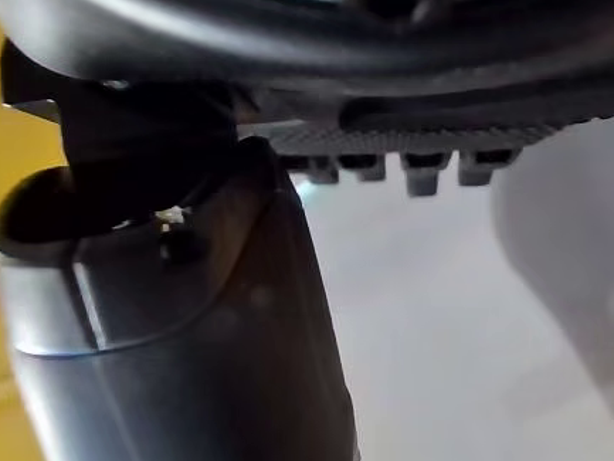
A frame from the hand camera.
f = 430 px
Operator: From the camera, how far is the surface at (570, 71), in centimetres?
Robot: 5.6 cm.
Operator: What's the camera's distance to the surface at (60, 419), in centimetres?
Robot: 6.5 cm.
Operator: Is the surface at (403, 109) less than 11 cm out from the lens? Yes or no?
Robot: Yes.
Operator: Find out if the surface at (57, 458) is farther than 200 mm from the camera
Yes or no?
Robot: No.
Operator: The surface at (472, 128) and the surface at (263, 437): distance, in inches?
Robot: 2.4 in.
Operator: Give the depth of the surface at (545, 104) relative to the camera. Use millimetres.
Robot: 64 mm.
